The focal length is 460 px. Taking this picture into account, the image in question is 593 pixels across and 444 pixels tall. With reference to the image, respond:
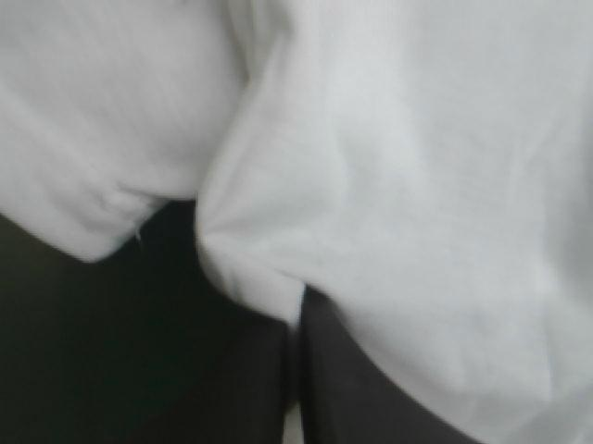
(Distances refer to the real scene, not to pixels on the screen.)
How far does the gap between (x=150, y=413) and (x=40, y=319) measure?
46mm

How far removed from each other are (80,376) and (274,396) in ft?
0.318

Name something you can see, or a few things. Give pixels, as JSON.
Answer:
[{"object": "T-shirt", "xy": [417, 166]}]

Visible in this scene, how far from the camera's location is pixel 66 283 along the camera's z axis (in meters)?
0.135

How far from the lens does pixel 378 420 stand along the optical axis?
63mm

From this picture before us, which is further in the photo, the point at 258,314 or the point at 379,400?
the point at 258,314

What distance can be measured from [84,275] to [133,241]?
0.058ft

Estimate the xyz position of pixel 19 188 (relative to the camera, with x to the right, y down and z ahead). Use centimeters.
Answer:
(-6.6, -0.3, 11.3)

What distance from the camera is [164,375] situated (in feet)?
0.482

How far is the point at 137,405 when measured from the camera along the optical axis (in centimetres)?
14.8

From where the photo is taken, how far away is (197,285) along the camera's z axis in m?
0.140

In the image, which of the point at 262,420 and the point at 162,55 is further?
the point at 162,55

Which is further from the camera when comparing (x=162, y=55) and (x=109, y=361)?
(x=109, y=361)

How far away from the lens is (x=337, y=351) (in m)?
0.085

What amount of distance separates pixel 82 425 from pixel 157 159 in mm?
94

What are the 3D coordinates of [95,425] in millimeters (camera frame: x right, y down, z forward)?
(-63, 73, 148)

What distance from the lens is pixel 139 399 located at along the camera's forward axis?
148mm

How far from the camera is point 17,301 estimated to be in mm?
135
